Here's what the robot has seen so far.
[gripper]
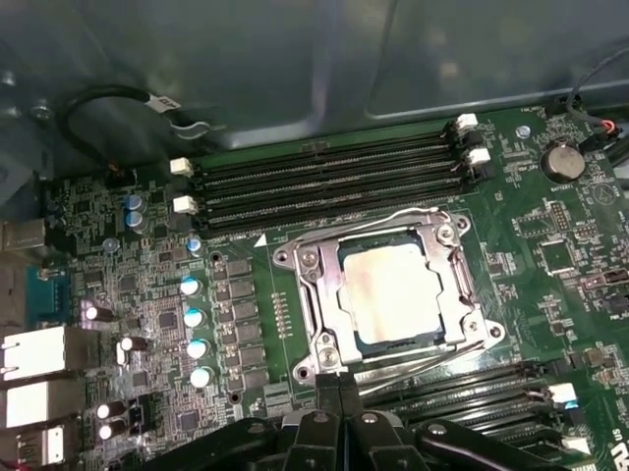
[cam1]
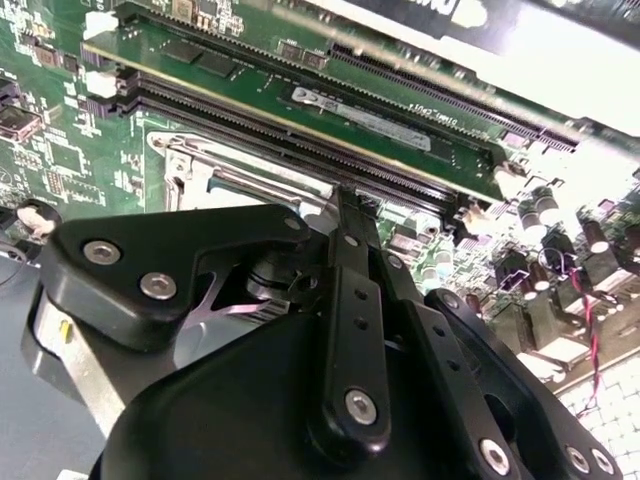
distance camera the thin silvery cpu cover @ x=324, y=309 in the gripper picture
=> 182 millimetres.
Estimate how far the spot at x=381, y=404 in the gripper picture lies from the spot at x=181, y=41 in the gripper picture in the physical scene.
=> 169 millimetres.
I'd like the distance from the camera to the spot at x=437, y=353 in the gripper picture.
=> 180 millimetres.
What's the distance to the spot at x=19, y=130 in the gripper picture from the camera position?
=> 144 millimetres.
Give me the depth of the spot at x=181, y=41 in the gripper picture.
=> 140 millimetres.
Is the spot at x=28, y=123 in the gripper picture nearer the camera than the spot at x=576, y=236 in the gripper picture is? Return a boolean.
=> True
